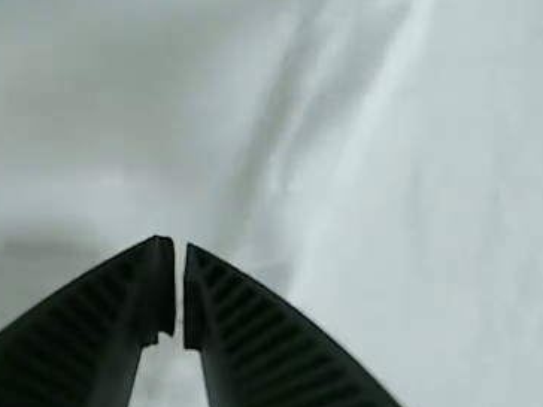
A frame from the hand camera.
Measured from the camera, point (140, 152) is 16 cm away.
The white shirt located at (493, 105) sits 17 cm from the camera.
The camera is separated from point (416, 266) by 17 cm.
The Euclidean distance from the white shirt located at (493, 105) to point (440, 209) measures 3 cm.
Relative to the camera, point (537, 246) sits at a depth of 18 cm.
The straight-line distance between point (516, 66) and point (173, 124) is 8 cm.
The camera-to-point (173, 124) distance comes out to 16 cm.
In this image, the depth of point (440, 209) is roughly 17 cm.
